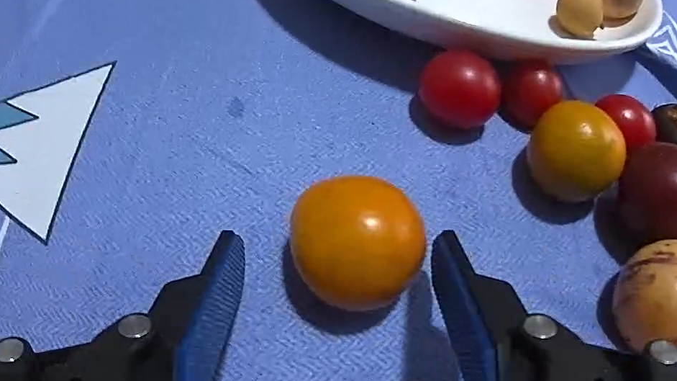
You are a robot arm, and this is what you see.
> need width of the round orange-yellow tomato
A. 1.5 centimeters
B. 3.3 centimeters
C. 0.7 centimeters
B
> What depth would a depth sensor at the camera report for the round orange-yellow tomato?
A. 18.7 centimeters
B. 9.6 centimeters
B
